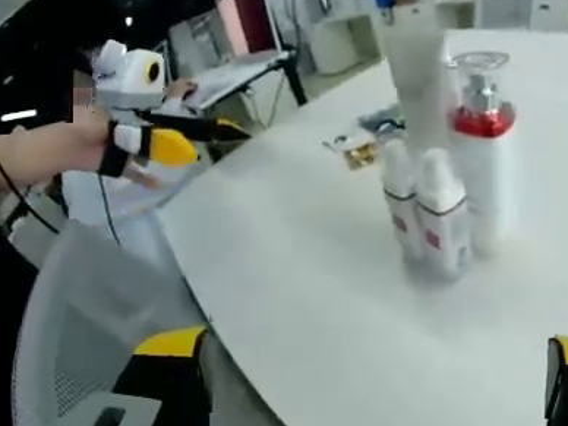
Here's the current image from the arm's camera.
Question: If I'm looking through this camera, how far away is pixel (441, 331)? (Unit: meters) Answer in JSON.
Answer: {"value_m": 0.199}

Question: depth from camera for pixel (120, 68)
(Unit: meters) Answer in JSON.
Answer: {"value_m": 0.266}

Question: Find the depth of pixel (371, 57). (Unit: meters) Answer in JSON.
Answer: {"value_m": 3.555}

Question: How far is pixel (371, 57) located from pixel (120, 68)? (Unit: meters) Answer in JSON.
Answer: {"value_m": 3.986}

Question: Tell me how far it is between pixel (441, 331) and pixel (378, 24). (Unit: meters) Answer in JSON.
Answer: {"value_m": 3.189}

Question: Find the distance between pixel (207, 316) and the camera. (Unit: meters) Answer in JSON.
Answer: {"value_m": 0.330}

